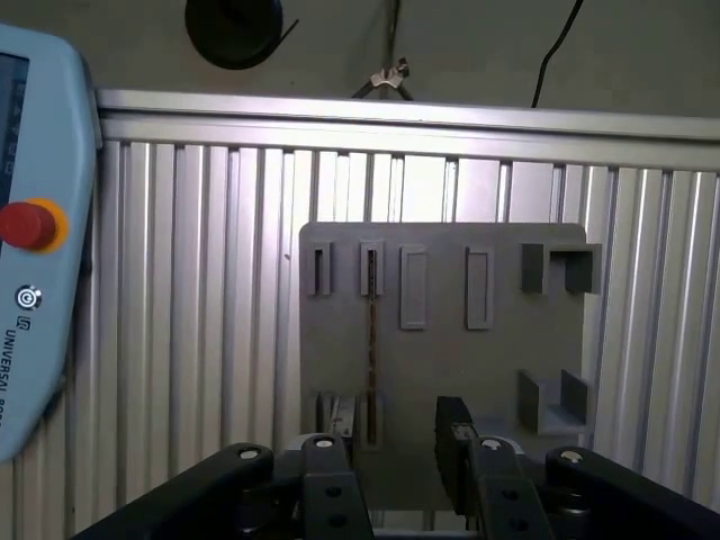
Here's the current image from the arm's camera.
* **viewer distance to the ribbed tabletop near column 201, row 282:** 328mm
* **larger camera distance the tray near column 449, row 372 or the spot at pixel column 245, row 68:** the spot at pixel column 245, row 68
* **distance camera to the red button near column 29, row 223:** 274mm
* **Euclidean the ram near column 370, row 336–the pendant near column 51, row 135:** 252mm
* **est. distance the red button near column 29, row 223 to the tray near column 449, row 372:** 295mm
